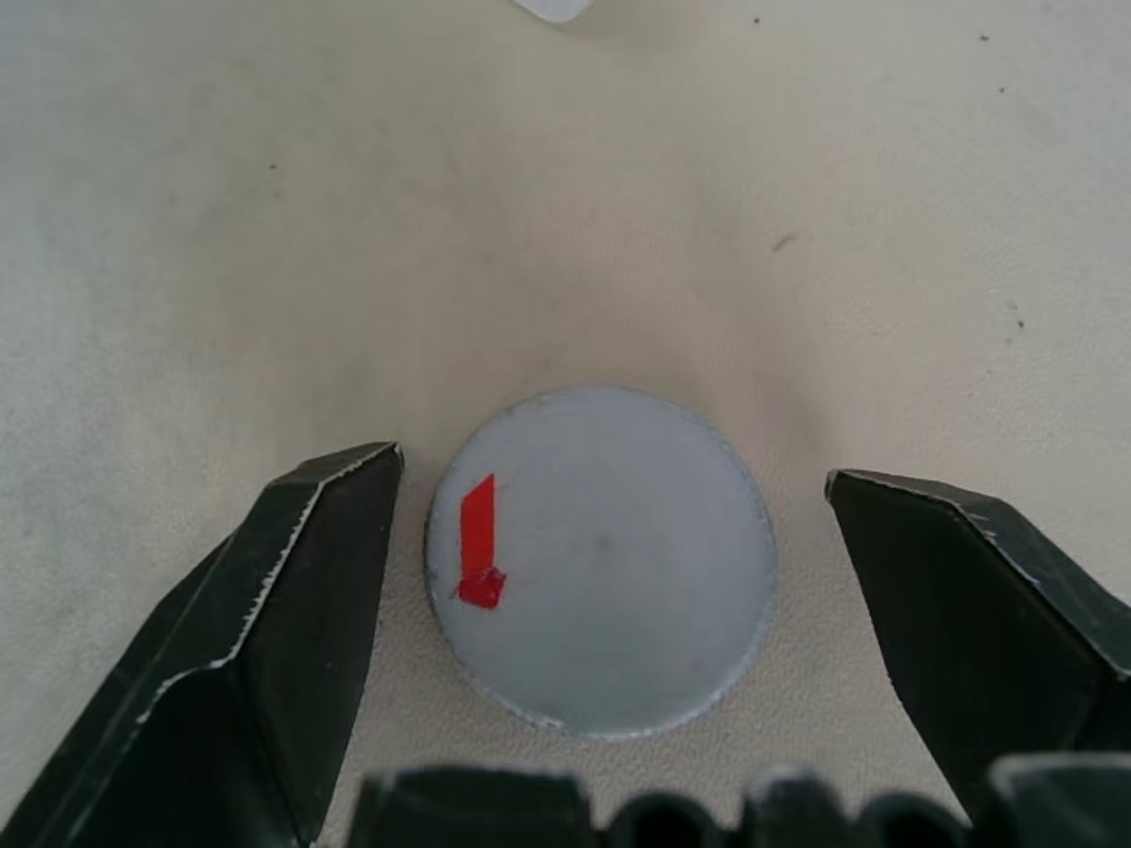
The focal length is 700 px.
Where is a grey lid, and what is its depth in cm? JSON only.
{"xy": [603, 557], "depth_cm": 8.9}
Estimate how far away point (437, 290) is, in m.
0.119
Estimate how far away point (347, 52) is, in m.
0.129
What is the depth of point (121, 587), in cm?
9.5
